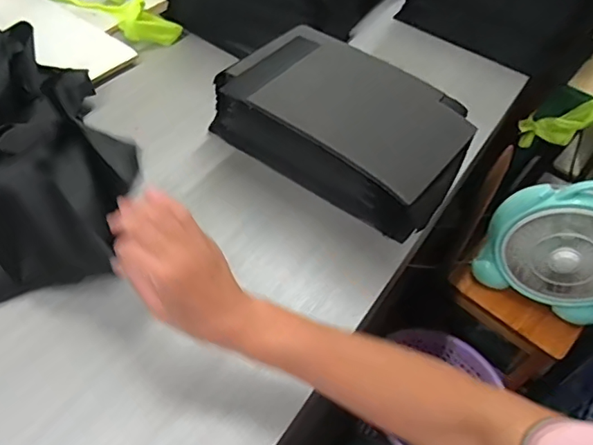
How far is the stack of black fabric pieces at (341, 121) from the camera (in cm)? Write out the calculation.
Opposite edges: (219, 73), (442, 202)
True size ≈ 32.0 cm
Apparent size = √((442 − 219)² + (202 − 73)²) = 258 px
Focal length ≈ 500 px
Depth = focal length × true size / apparent size = 500 × 32.0 / 258 = 62.0 cm
